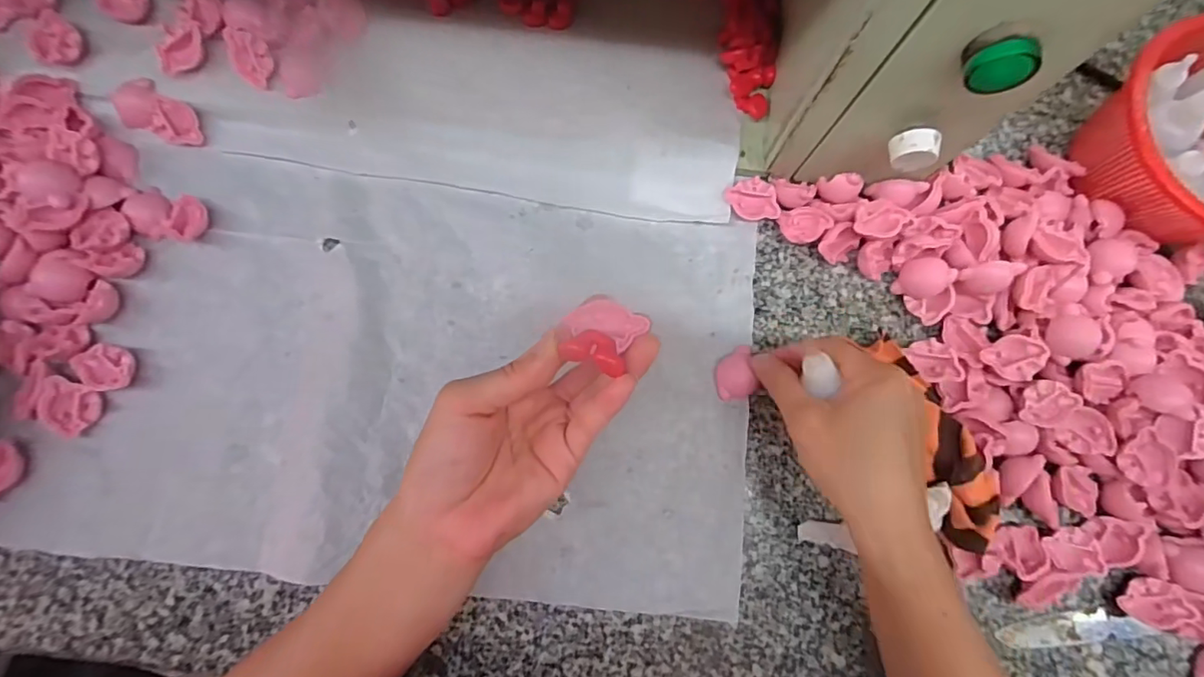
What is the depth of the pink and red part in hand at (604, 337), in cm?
23.9
